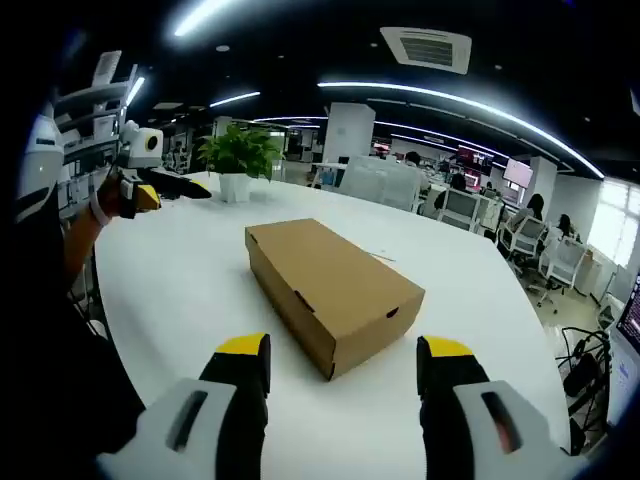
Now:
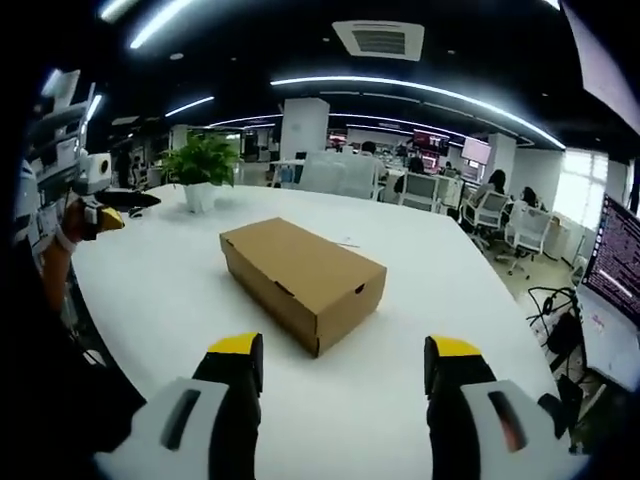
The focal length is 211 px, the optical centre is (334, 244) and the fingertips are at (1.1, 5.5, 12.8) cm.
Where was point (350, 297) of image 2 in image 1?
[379, 322]
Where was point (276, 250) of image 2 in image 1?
[302, 253]
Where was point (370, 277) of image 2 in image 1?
[406, 300]
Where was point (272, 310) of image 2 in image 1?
[289, 320]
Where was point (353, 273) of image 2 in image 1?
[387, 293]
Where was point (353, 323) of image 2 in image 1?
[376, 348]
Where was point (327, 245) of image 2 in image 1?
[361, 255]
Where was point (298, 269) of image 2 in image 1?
[323, 279]
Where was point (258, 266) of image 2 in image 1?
[278, 270]
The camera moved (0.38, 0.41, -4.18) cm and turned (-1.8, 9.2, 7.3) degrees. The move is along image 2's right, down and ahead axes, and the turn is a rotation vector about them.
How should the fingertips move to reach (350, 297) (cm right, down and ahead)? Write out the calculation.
Same point in image 1: (379, 322)
Lens distortion: too large to triangulate
Estimated depth ≈ 26.5 cm
Right of the camera ≈ 2.0 cm
Down from the camera ≈ 6.9 cm
Offset = (right, down, depth) - fingertips = (2.0, 6.9, 26.5) - (1.1, 5.5, 12.8) = (0.9, 1.4, 13.7) cm
Would closing now pinch that exact spot? no
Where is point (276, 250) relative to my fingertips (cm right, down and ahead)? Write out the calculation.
Same point in image 1: (302, 253)
Lens distortion: small
Corrected for the turn = (302, 253) rotated by (1.8, -9.2, -7.3) degrees = (267, 253)
Disparity in x = 267 - 276 = -9 px, too small to triangulate
Estimated depth ≈ 34.6 cm
Right of the camera ≈ -9.9 cm
Down from the camera ≈ 1.1 cm
Offset = (right, down, depth) - fingertips = (-9.9, 1.1, 34.6) - (1.1, 5.5, 12.8) = (-11.0, -4.4, 21.8) cm
Would closing now pinch that exact spot? no
